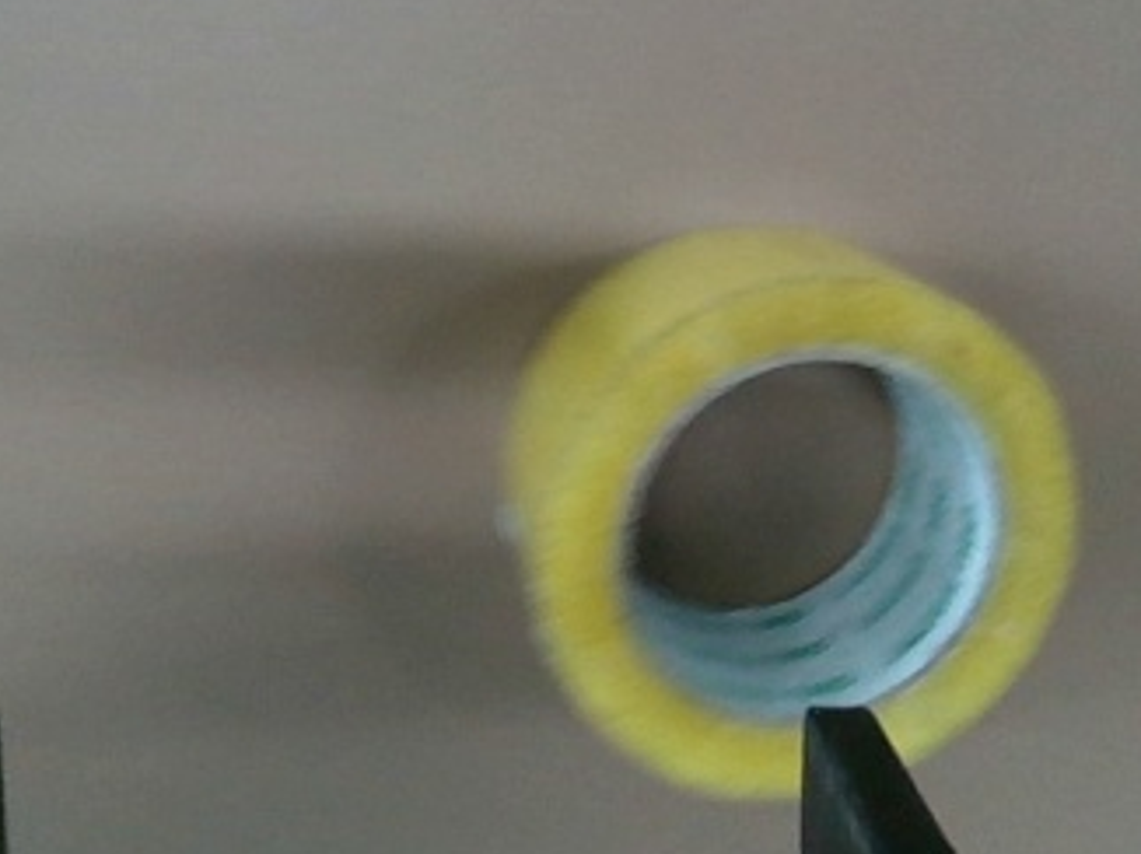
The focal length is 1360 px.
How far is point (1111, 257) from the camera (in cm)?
31.0
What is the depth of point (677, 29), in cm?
28.8
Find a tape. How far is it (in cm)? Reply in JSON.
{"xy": [918, 631], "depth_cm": 28.0}
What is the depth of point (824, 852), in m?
0.139
